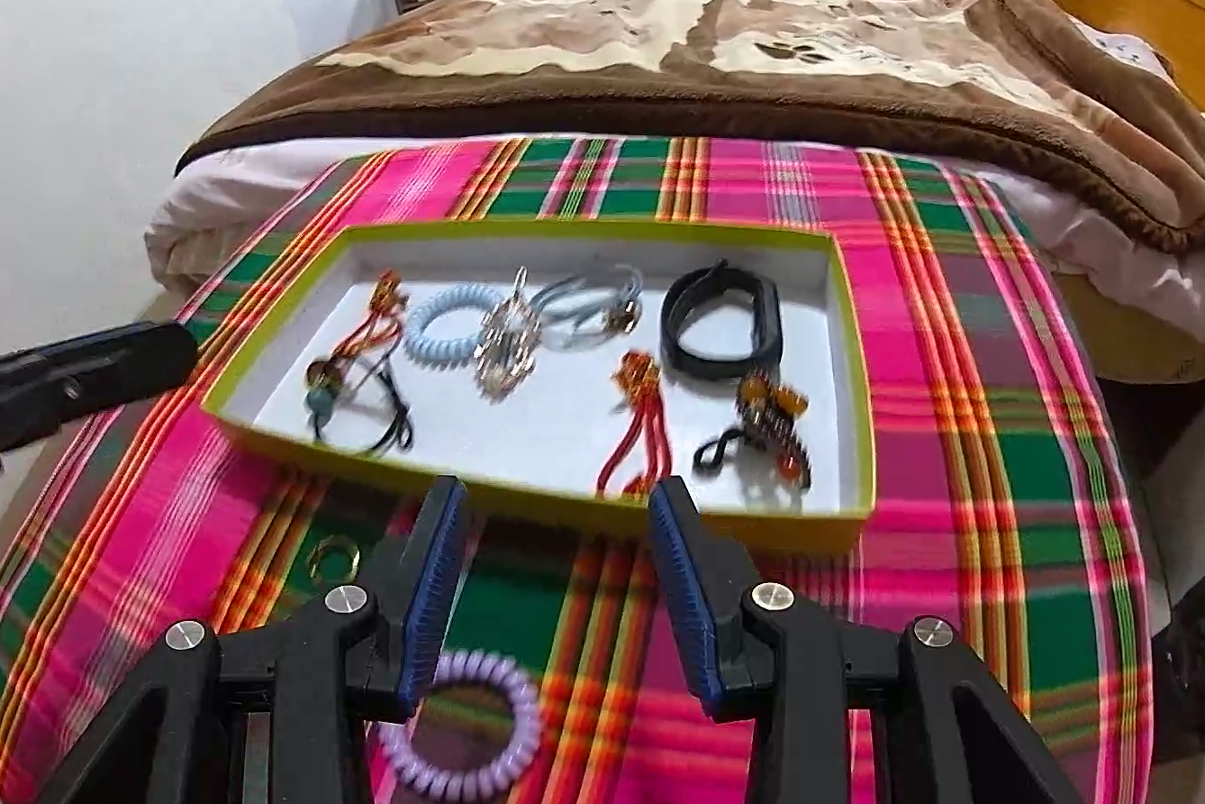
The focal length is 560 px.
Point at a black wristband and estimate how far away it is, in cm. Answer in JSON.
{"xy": [710, 283], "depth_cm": 25.4}
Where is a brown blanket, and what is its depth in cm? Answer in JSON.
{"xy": [940, 59], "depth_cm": 72.8}
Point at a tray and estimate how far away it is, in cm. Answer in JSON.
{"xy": [530, 454], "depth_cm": 21.7}
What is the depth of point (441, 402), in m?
0.24
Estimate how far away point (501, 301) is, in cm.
28.0
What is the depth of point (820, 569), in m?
0.16
